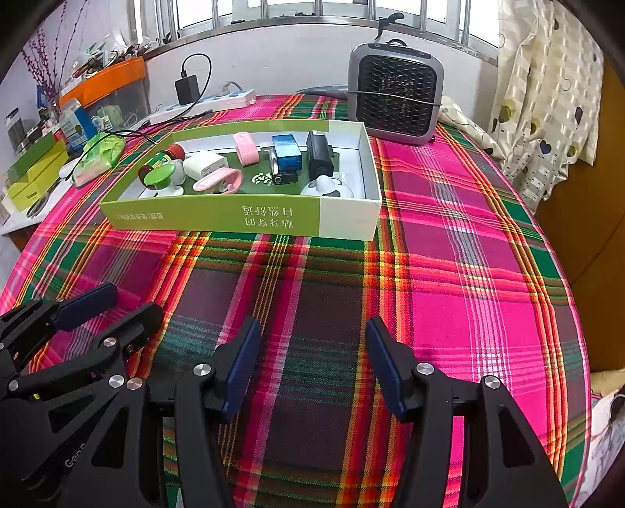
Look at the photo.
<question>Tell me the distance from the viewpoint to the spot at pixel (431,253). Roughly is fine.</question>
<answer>155 millimetres.</answer>
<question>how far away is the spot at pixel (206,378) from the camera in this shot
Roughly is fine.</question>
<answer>70 millimetres.</answer>
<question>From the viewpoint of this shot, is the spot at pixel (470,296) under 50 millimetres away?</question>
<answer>No.</answer>
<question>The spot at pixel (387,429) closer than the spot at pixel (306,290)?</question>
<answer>Yes.</answer>
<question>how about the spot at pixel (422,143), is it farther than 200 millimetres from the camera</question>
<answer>Yes.</answer>
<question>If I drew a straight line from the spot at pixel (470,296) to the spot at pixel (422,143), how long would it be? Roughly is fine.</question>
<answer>223 millimetres.</answer>
